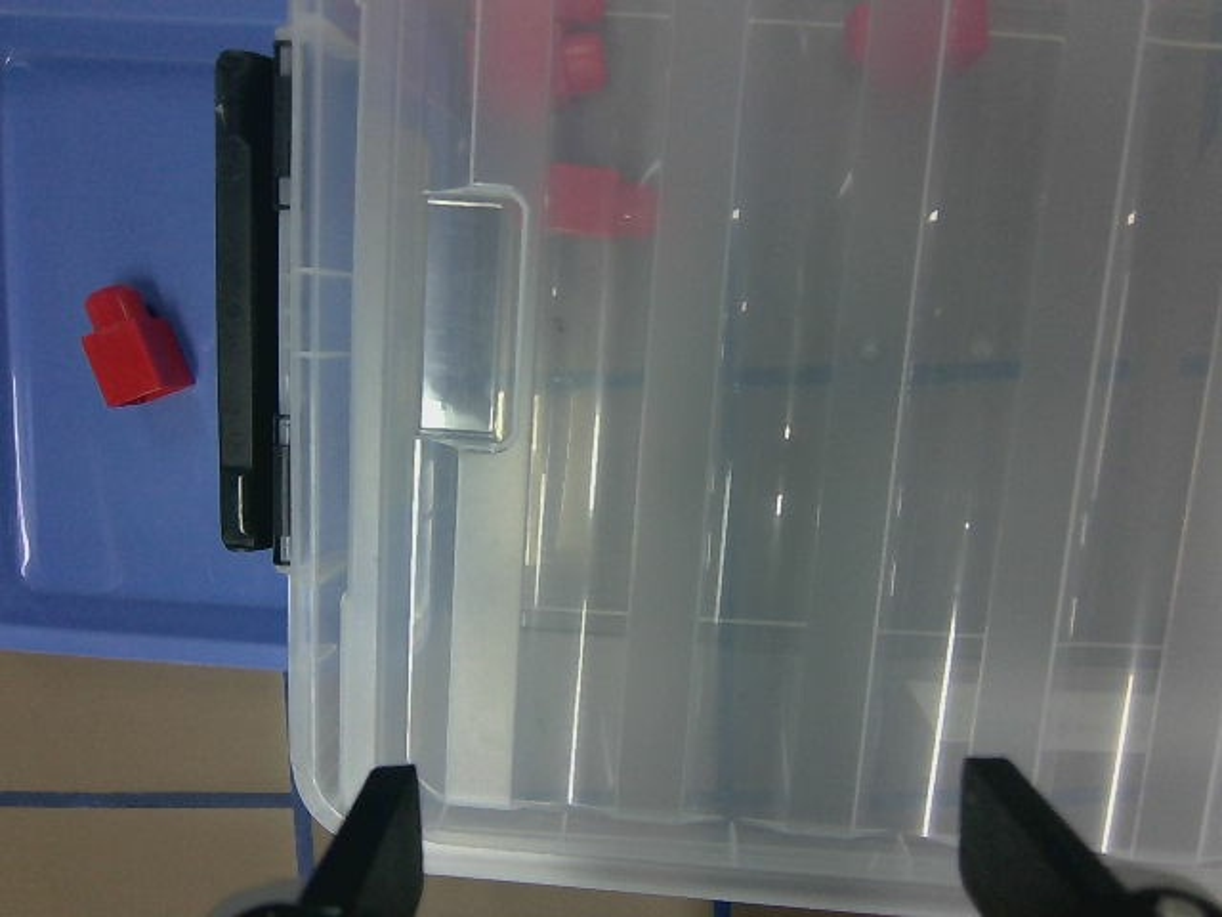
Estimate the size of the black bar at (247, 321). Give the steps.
Real size ≈ 17.0 cm
Opposite edges: (247, 52), (247, 549)
Size in the image = 549 - 52 = 497 px
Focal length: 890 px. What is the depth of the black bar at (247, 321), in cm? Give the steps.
Distance = focal length * real size / size in the image = 890 * 17.0 / 497 = 30.4 cm
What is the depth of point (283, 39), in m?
0.28
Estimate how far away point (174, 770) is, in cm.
49.9
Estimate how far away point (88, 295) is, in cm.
46.1
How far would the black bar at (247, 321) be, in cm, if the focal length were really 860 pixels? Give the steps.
Distance = focal length * real size / size in the image = 860 * 17.0 / 497 = 29.4 cm
